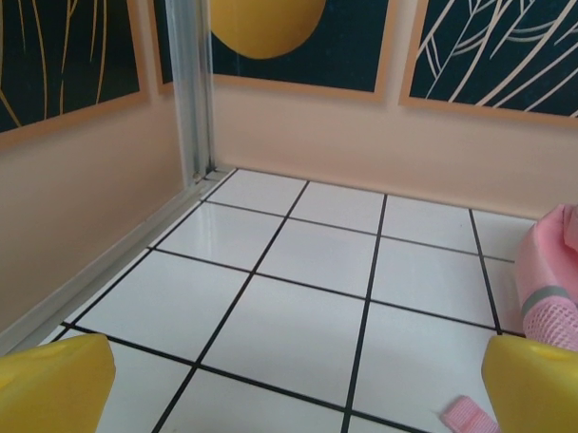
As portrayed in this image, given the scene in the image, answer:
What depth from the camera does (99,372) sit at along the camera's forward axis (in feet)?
0.294

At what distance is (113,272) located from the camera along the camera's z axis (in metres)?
0.330

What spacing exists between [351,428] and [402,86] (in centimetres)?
37.1

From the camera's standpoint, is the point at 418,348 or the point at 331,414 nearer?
the point at 331,414

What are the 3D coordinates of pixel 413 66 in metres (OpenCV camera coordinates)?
(0.143, -0.172, 0.429)

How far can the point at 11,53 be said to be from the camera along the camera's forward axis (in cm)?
28.1

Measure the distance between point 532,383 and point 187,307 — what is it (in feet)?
0.817

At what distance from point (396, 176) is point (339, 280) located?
0.723 ft

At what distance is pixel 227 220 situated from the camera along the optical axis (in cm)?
39.8

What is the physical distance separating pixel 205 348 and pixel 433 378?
0.152 meters

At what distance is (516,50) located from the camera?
39.3 centimetres

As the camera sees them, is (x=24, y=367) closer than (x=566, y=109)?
Yes

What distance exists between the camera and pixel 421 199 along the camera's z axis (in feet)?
1.503

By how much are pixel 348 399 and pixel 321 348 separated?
40mm

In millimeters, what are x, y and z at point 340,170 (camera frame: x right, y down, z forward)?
(70, -62, 508)

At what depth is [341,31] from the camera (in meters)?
0.434

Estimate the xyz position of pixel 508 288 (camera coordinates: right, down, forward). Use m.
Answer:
(0.191, 0.062, 0.323)

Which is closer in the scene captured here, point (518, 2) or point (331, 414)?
point (331, 414)

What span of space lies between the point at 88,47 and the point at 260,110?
21.7cm

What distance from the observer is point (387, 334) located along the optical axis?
0.272 m

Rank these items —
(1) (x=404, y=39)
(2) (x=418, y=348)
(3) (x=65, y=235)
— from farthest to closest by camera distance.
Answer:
(1) (x=404, y=39) → (3) (x=65, y=235) → (2) (x=418, y=348)

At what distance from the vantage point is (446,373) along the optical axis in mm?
245

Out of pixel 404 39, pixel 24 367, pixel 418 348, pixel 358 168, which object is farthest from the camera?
pixel 358 168
